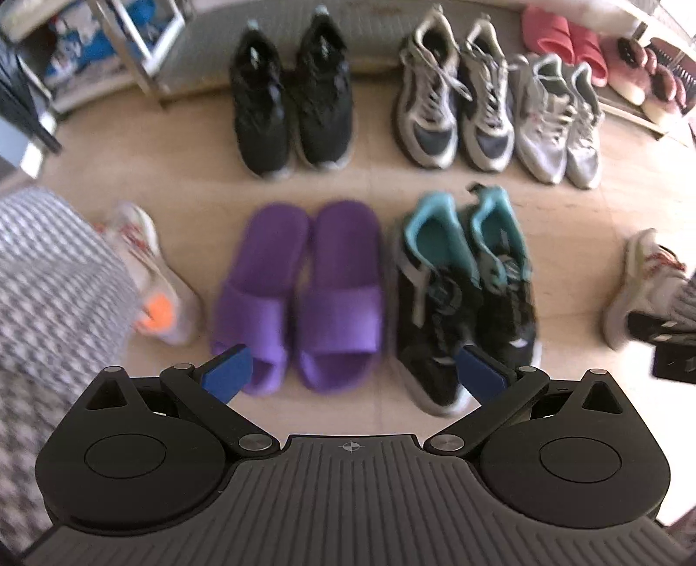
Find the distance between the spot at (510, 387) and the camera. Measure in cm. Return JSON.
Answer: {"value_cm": 8.1}
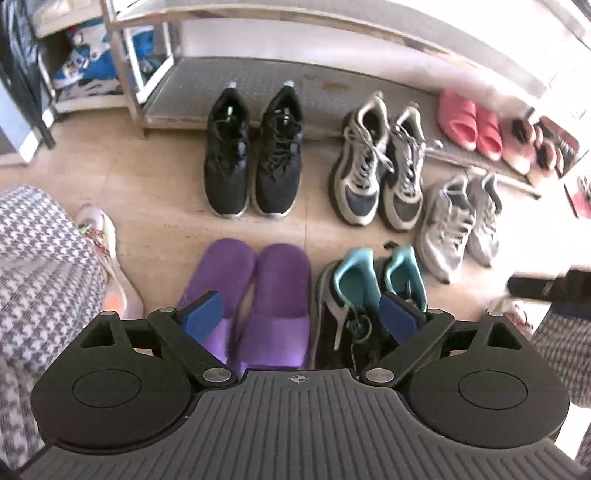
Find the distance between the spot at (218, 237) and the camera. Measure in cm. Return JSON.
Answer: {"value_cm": 47.2}
